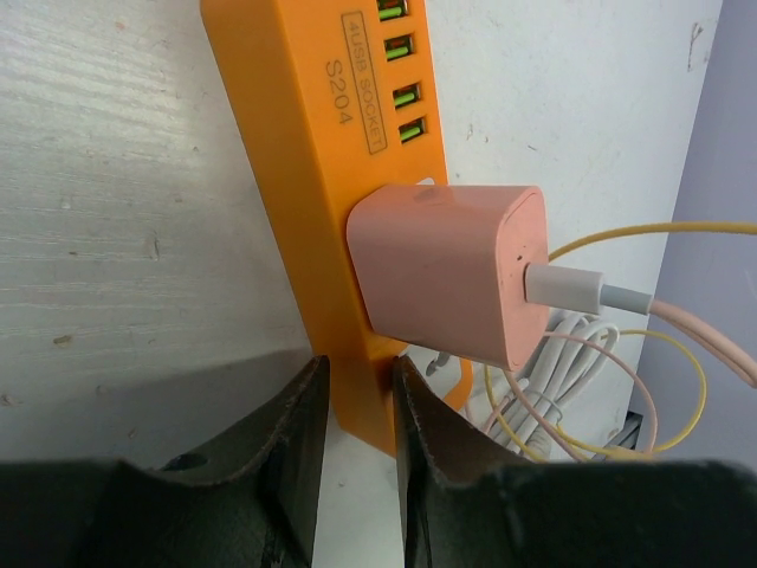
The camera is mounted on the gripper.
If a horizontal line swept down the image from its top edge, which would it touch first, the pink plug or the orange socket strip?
the orange socket strip
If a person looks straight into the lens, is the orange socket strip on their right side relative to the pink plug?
yes
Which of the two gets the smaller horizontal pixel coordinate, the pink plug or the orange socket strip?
the orange socket strip
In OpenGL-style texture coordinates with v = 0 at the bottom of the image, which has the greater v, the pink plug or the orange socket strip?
the orange socket strip
